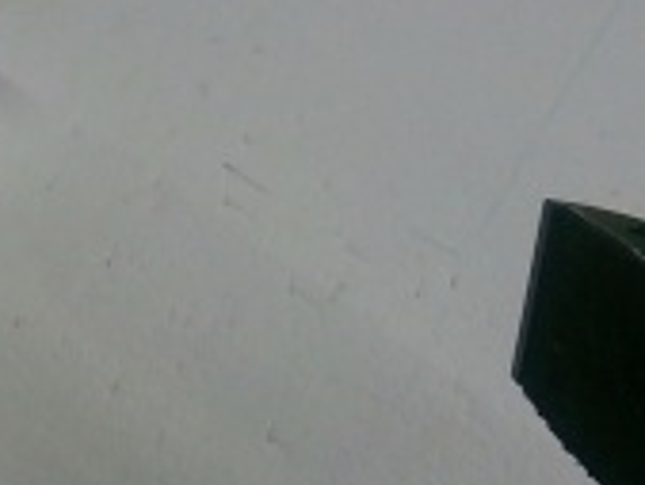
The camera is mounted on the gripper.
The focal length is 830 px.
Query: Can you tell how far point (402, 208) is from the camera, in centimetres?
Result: roughly 22.9 cm
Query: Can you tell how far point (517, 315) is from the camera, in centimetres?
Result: roughly 22.0 cm
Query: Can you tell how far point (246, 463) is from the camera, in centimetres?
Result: roughly 18.5 cm
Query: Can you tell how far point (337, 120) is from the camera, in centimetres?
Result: roughly 24.0 cm
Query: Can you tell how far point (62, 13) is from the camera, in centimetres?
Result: roughly 24.1 cm
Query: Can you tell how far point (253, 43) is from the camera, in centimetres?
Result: roughly 24.9 cm
